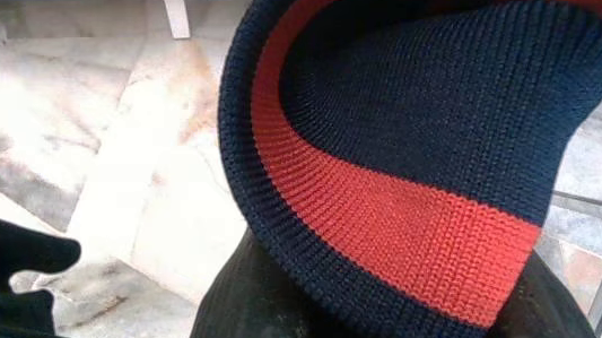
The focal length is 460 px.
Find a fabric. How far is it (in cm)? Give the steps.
Location: (407, 91)
Edge pixels: (238, 28), (552, 185)
Apparent size = sqrt((552 - 238)^2 + (185 - 28)^2) = 351 px
Real size ≈ 4.6 cm
Distance from the camera = focal length * real size / apparent size = 460 * 4.6 / 351 = 6.0 cm
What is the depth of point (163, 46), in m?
0.91
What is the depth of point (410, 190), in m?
0.06
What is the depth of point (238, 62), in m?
0.06
